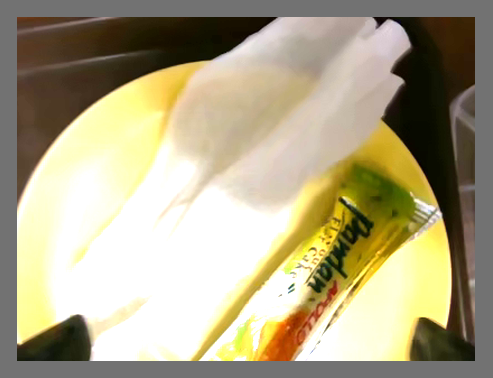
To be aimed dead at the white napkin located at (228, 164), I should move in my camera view up.
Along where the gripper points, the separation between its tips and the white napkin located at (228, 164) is seven centimetres.
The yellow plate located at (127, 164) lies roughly eleven centimetres from the fingertips.
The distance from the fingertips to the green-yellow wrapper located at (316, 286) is seven centimetres.
